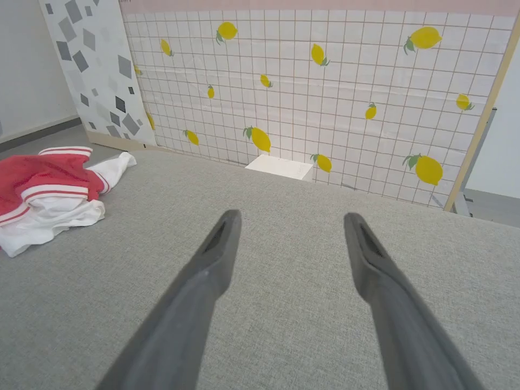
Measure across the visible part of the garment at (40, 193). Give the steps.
Real size ≈ 10.6 cm
Endpoints: (24, 155), (57, 234)
Size in the image = √((57 - 24)² + (234 - 155)²) = 86 px
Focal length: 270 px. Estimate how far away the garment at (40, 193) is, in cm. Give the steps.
Depth = focal length × real size / size in the image = 270 × 10.6 / 86 = 33.3 cm
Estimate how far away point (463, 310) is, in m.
0.24
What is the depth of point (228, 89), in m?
0.97
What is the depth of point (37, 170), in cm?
32.0
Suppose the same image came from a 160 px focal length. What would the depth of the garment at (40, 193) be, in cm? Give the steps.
Depth = focal length × real size / size in the image = 160 × 10.6 / 86 = 19.7 cm
